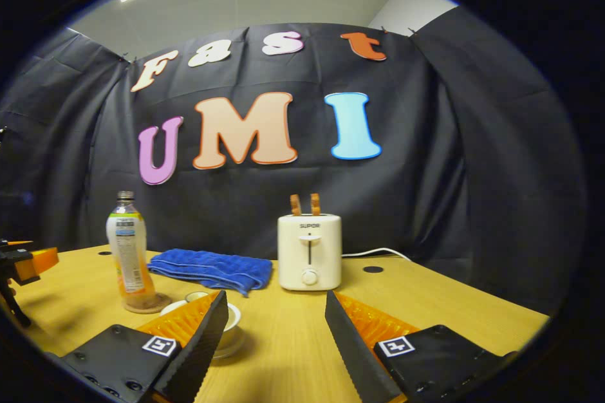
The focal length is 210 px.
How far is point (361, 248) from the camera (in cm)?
64.4
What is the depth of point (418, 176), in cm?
59.1
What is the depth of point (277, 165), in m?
0.70
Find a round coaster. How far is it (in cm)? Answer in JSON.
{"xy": [161, 300], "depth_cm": 29.4}
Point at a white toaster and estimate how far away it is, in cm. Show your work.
Pixel: (307, 231)
Edge pixels: (277, 252), (341, 252)
Span in pixels = 341 − 277 = 64 px
Physical span ≈ 12.7 cm
Depth = focal length × physical span / span in pixels = 210 × 12.7 / 64 = 41.7 cm
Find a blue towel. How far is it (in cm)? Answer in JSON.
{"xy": [221, 271], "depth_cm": 44.1}
